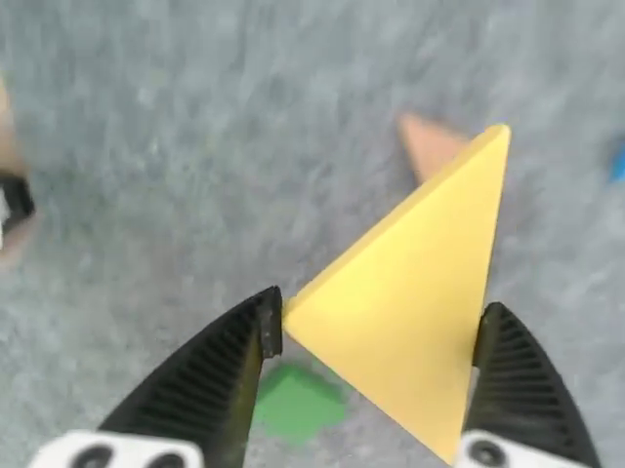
**Question:** What's the additional depth of the spot at (602, 333) compared with the spot at (401, 91) in cm? Return JSON.
**Answer:** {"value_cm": 6.2}

**Question:** What's the additional depth of the spot at (520, 207) compared with the spot at (479, 80) in cm? Return JSON.
**Answer:** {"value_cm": 2.5}

**Question:** What's the additional depth of the spot at (518, 281) compared with the spot at (122, 174) in cm? Return JSON.
**Answer:** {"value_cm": 3.7}

**Question:** dist the spot at (122, 174) to the spot at (401, 91) in cm? Return JSON.
**Answer:** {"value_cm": 10.1}

**Question:** How far off is the spot at (479, 80) from the spot at (520, 207) in cm? Return JSON.
**Answer:** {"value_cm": 5.5}

**Question:** the depth at the spot at (612, 184) in cm? Return JSON.
**Answer:** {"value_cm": 17.4}

**Question:** Determine the distance from the spot at (518, 281) to the spot at (602, 333). In cm, please. Return JSON.
**Answer:** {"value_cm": 6.0}

